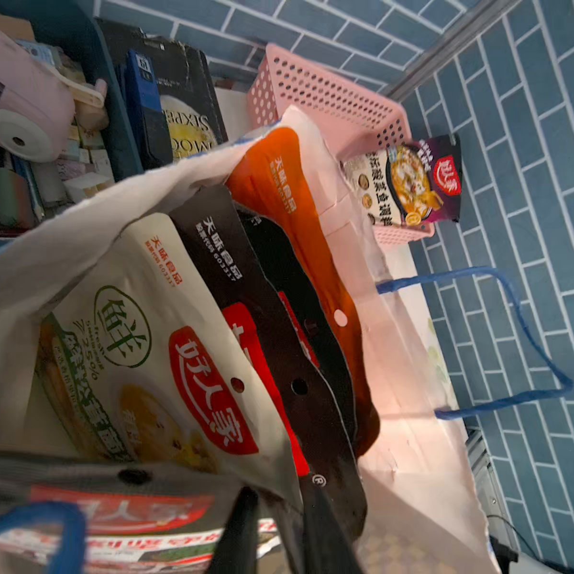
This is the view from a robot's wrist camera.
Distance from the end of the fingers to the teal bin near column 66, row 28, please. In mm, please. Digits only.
446
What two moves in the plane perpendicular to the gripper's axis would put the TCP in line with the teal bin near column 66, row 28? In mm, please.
left: 217, then up: 176
